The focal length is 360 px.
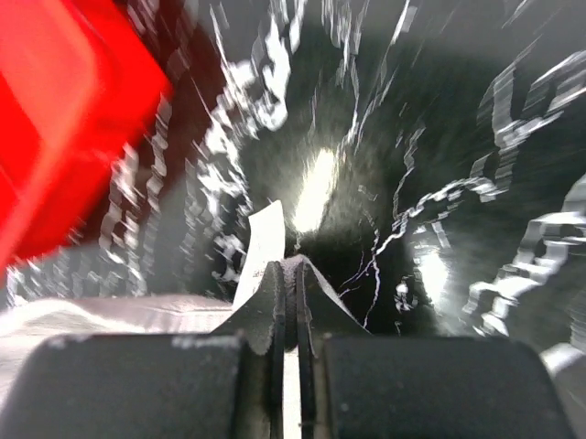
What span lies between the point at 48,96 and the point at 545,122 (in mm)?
427

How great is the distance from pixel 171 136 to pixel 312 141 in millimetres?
129

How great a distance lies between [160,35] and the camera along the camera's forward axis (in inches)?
11.16

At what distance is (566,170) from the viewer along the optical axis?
0.19 meters

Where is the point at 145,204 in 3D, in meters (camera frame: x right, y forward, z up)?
(-0.141, 0.331, 0.018)

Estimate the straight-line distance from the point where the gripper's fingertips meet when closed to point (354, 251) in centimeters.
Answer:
10.8

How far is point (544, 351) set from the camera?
0.21 metres

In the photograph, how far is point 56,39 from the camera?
1.107 feet

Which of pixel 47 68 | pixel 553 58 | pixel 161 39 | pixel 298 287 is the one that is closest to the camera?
pixel 298 287

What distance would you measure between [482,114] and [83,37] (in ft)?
0.78

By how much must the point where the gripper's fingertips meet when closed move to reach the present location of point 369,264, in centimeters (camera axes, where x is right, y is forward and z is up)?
(5.2, 9.7, -0.9)

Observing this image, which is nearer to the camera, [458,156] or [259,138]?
[458,156]

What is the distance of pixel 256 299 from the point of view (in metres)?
0.10

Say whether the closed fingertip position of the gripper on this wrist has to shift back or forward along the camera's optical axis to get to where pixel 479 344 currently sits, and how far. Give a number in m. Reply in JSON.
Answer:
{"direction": "back", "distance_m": 0.116}

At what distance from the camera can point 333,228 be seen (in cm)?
25.2

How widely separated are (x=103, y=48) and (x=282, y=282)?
203mm

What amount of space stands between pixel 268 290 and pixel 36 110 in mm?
400

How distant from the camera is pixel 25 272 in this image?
0.46m

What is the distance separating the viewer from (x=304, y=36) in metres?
0.23

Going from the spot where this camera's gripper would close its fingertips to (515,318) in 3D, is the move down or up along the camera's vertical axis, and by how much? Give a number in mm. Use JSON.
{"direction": "down", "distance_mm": 38}

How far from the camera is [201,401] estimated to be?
0.100 ft

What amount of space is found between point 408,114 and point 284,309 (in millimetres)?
165

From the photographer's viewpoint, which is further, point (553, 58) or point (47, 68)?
point (47, 68)

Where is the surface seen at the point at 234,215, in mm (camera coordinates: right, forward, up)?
(-50, 288, 6)

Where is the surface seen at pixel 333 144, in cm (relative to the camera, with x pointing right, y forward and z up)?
(2.5, 24.0, 5.3)

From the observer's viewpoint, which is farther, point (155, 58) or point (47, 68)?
point (47, 68)

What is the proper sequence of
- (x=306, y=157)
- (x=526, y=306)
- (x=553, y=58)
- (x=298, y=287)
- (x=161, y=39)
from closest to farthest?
(x=298, y=287)
(x=553, y=58)
(x=526, y=306)
(x=306, y=157)
(x=161, y=39)
